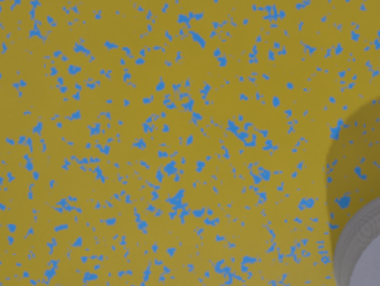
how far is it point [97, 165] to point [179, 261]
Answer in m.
0.042
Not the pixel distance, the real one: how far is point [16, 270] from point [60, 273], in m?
0.015
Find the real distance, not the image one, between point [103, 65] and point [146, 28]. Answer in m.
0.018
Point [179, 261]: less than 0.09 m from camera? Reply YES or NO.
NO
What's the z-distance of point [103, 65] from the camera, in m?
0.162
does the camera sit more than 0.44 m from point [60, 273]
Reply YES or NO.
NO
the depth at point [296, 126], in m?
0.160
